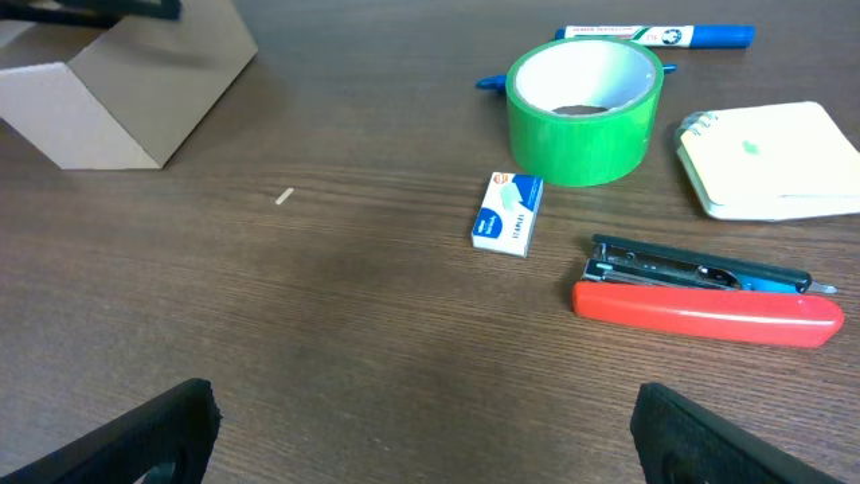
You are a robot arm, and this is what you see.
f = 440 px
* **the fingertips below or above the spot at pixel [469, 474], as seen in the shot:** above
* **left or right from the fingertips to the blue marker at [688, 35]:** right
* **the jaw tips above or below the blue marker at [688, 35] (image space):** below
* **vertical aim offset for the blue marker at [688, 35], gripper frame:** 7.7 cm up
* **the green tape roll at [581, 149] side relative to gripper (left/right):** right
